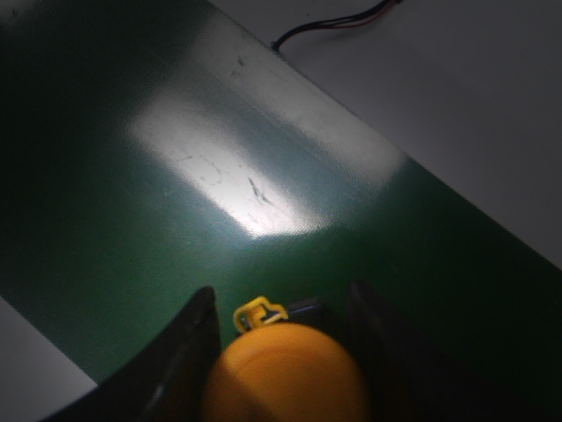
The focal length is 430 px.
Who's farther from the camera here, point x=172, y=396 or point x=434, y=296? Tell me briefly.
Point x=434, y=296 is deeper.

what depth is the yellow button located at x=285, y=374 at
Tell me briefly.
Maybe 92 mm.

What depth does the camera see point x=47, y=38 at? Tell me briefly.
Maybe 186 mm.

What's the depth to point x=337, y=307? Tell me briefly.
Estimated at 169 mm.

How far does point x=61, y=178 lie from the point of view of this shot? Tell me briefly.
Roughly 180 mm.

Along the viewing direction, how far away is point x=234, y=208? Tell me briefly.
Close to 175 mm.

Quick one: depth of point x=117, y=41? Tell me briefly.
Its depth is about 184 mm.

